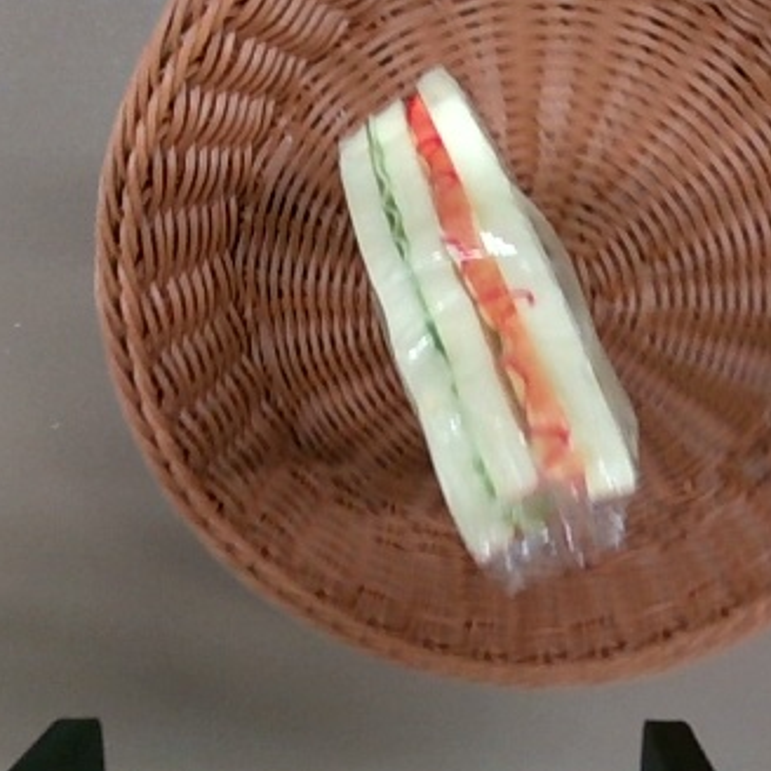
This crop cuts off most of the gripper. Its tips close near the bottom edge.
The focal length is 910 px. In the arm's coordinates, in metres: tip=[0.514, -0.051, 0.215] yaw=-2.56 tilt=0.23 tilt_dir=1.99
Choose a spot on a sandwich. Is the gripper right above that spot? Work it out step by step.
Sandwich: at (485, 325)
Going straight down, the gripper lands at: (433, 368)
Gap right in the image ≈ 0.020 m
Gap up in the image ≈ 0.043 m
Image right, in the arm's axes = (cos(yaw), sin(yaw)) = (cos(-2.56), sin(-2.56)) = (-0.836, -0.549)
Image up, in the arm's axes = (-sin(yaw), cos(yaw)) = (0.549, -0.836)
Move = gap right * image right + gap up * image up = 0.020 * (-0.836, -0.549) + 0.043 * (0.549, -0.836) = (0.007, -0.047) m
Target = tip + move = (0.514, -0.051) + (0.007, -0.047) = (0.521, -0.098) m
Distance to move = sqrt(0.007^2 + (-0.047)^2) = 0.048 m
Lined up (within 0.02 m)? 0.048 >= 0.02, so no
